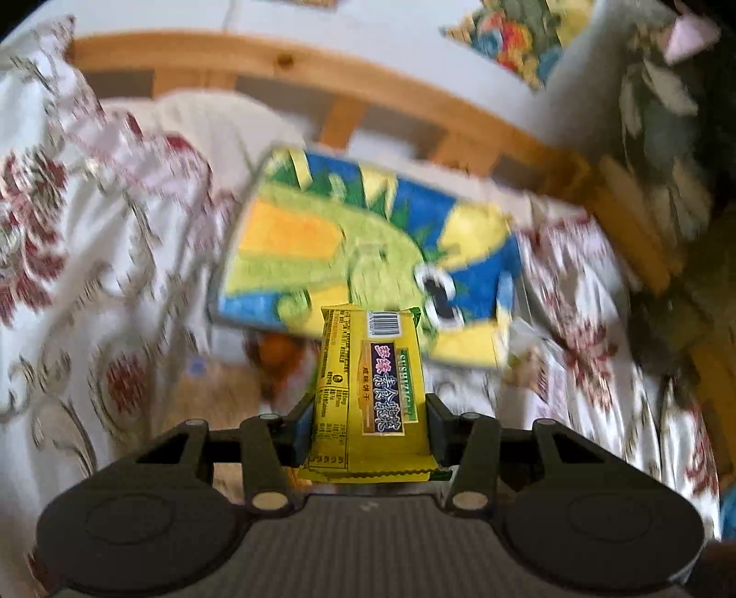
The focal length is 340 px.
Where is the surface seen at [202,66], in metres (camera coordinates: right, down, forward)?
(-0.216, -0.324, 0.307)

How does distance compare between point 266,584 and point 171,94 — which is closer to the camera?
point 266,584

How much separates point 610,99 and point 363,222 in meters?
0.632

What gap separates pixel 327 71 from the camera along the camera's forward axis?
0.361 meters

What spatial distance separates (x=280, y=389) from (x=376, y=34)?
0.495 m

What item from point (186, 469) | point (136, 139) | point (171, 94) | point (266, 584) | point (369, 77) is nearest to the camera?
point (266, 584)

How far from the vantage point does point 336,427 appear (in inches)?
5.21

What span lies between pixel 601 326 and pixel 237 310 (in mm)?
491

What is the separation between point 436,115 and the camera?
0.443m

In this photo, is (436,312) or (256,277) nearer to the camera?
(256,277)

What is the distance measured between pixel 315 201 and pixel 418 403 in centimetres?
33.0

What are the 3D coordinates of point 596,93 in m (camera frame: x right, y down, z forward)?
(0.464, -0.466, 0.470)

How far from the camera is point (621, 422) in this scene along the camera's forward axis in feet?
1.270

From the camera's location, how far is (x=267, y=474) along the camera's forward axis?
0.069 m

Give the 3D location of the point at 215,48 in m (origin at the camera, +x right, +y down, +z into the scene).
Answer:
(-0.196, -0.341, 0.293)

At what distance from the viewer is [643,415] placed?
1.216 feet

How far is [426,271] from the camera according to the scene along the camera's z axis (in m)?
0.411

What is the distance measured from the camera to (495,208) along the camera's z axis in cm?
46.0

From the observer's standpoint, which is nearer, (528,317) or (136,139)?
(136,139)

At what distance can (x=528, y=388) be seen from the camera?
36.0 cm

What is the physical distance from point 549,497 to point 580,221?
1.926 ft

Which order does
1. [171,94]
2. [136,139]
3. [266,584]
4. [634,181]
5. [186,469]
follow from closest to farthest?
[266,584], [186,469], [136,139], [171,94], [634,181]

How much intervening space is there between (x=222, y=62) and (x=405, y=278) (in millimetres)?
371
